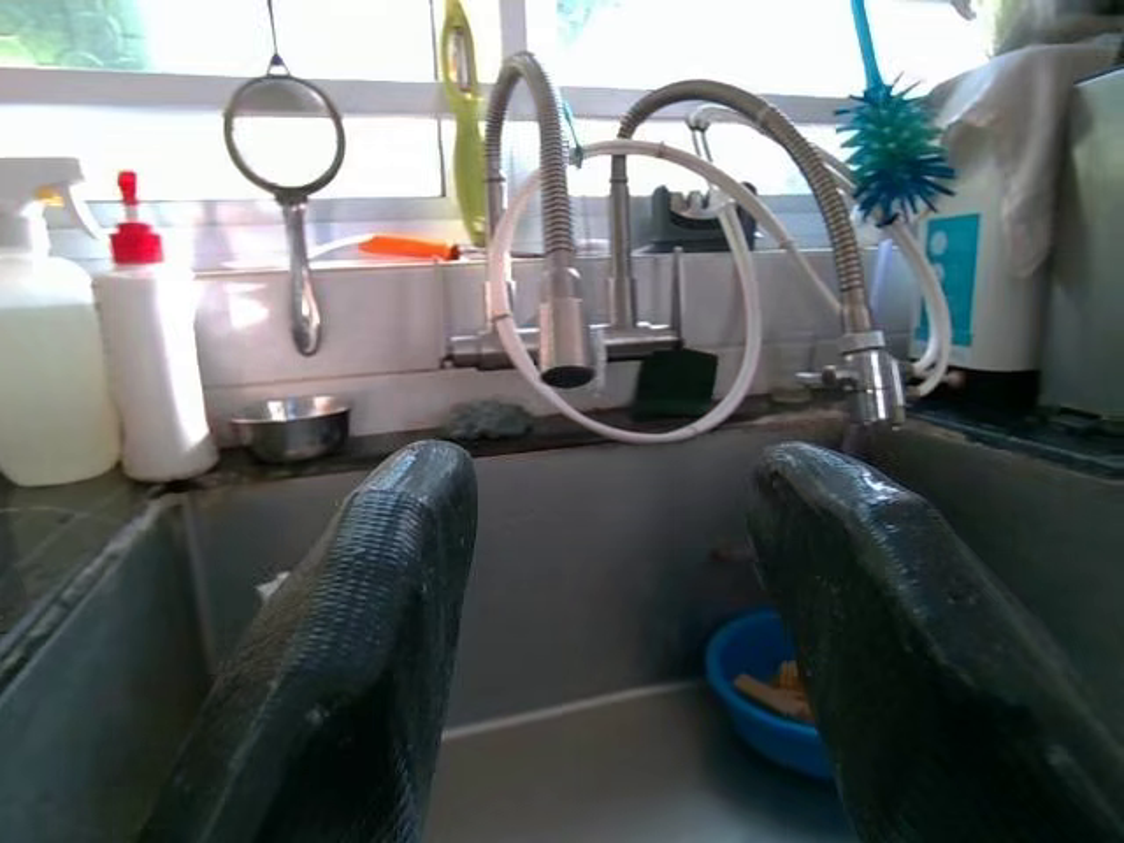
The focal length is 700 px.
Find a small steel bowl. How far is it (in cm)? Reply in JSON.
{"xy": [283, 429], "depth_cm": 45.6}
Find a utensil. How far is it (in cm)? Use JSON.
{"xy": [283, 127], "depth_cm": 48.5}
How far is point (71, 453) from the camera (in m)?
0.436
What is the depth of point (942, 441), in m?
0.497
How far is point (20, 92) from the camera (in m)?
0.465
